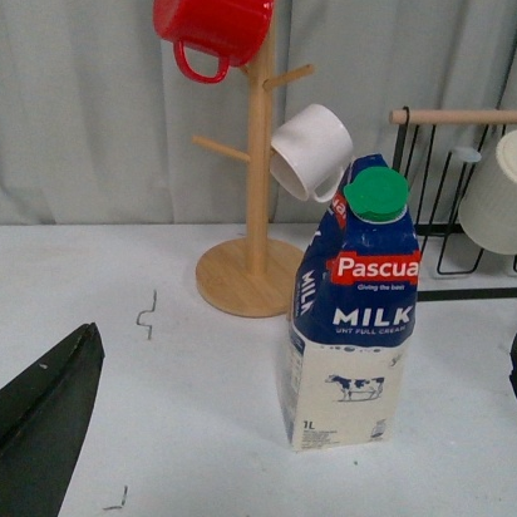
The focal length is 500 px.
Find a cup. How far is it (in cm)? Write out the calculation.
Pixel: (215, 3)
Opposite edges: (154, 1), (265, 37)
Apparent size = sqrt((265 - 154)^2 + (37 - 1)^2) = 117 px
Physical size ≈ 8.8 cm
Distance = focal length * physical size / apparent size = 500 * 8.8 / 117 = 37.6 cm
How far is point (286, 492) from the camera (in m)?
0.34
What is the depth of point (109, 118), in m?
0.53
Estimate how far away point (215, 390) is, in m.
0.41
